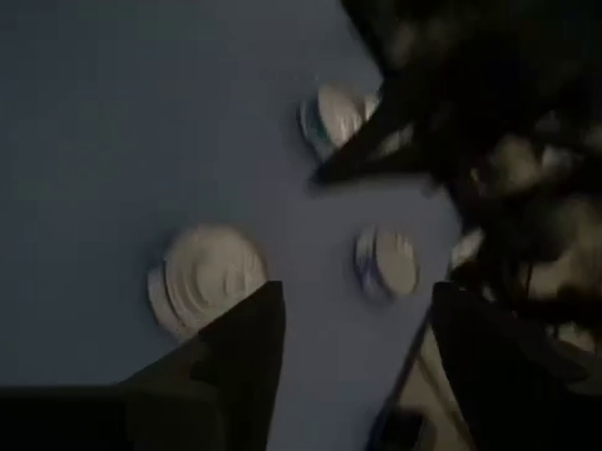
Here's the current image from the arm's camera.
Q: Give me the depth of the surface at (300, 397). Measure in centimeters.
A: Approx. 34.8 centimeters.
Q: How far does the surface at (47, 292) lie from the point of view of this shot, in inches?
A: Approx. 9.6 inches.
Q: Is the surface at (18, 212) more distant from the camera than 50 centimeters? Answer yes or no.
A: No.
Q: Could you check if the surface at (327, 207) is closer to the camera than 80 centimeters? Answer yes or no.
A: Yes.
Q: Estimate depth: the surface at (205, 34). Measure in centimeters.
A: Approx. 39.6 centimeters.
